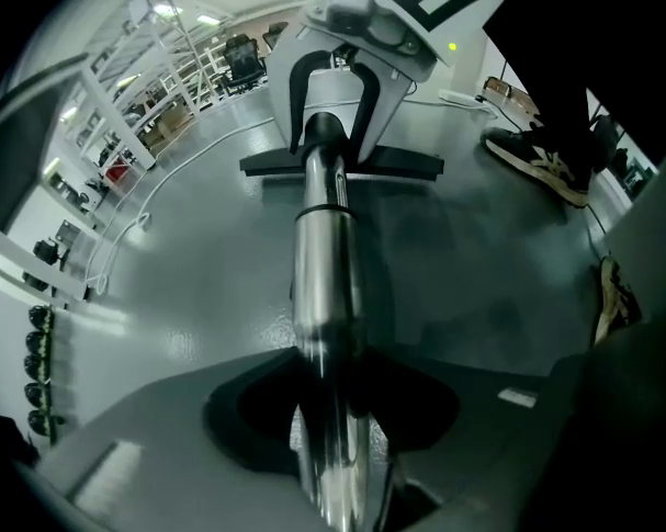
* **pixel 272,135 camera distance:** 33 cm
* **pixel 278,224 camera distance:** 21 cm
* **pixel 247,302 camera distance:** 17 cm
* **pixel 245,177 camera distance:** 26 cm
* **pixel 373,217 camera distance:** 20 cm
